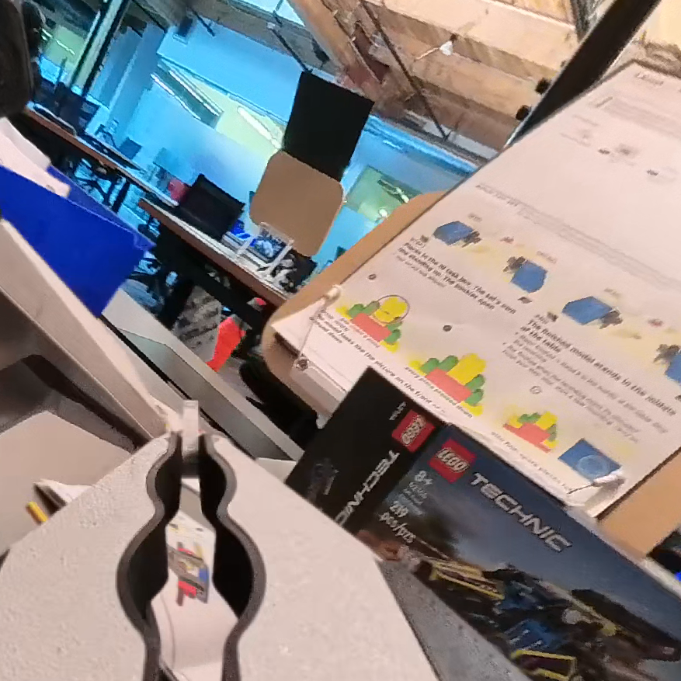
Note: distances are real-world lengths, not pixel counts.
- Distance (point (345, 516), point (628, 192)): 386 millimeters
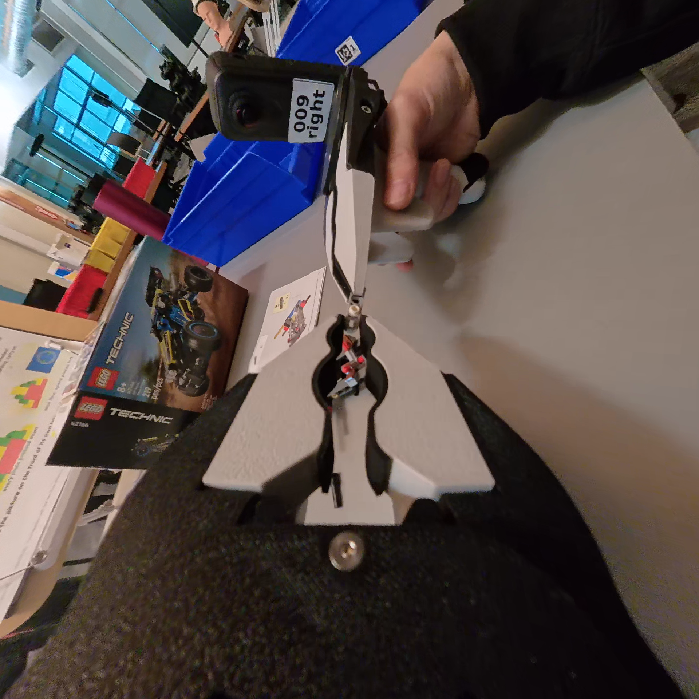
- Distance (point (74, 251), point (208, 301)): 2067 millimeters
